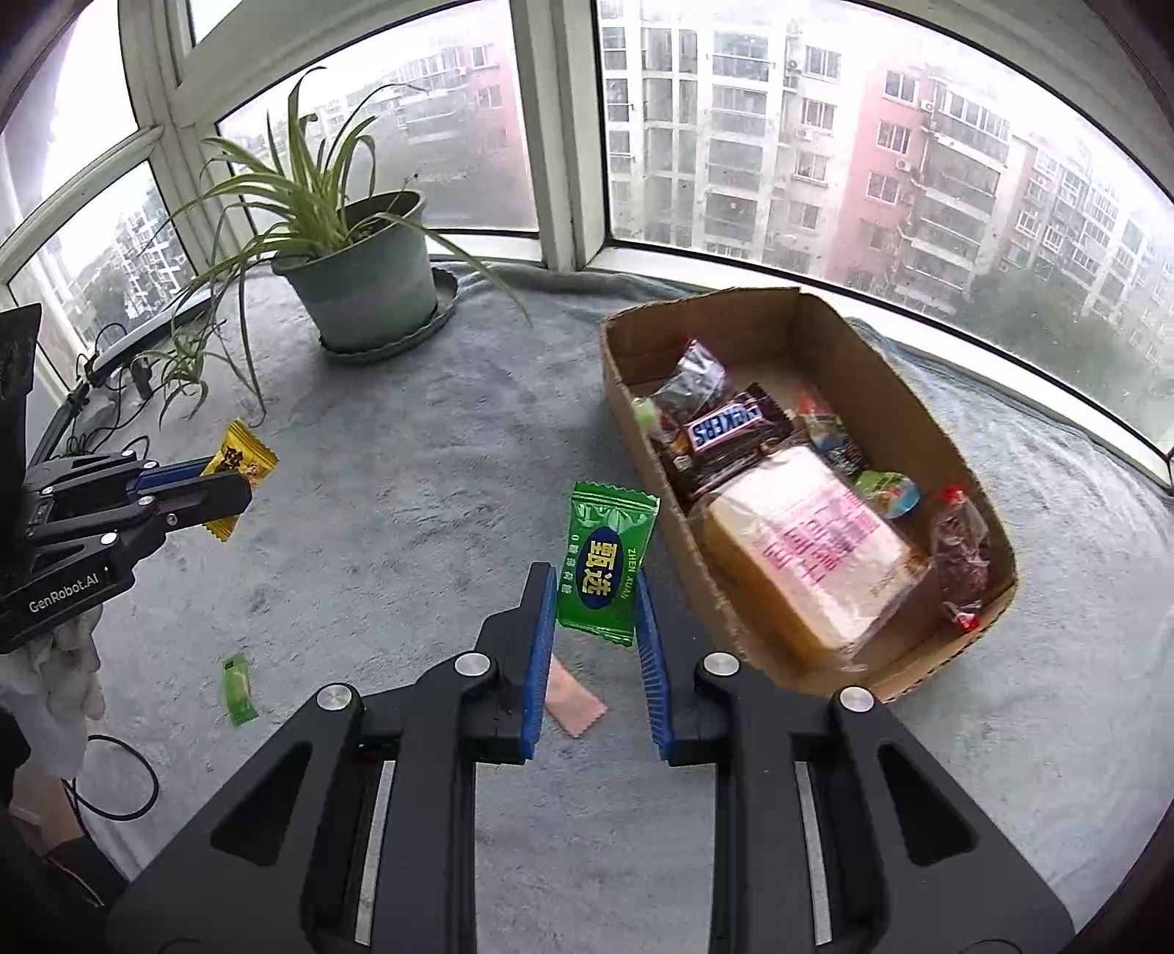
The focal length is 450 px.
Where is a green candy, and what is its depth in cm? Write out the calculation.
Position in the image: (613, 521)
Opposite edges: (590, 633), (618, 487)
Apparent size = sqrt((618 - 590)**2 + (633 - 487)**2) = 149 px
Actual size ~ 4.1 cm
Depth = focal length * actual size / apparent size = 450 * 4.1 / 149 = 12.4 cm
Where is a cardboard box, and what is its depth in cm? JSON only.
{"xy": [784, 339], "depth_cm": 32.5}
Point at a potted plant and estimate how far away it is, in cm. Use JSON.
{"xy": [356, 266], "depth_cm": 29.7}
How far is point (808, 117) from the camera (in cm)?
25.5
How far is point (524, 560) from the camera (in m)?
0.250
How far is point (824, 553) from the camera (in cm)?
18.6
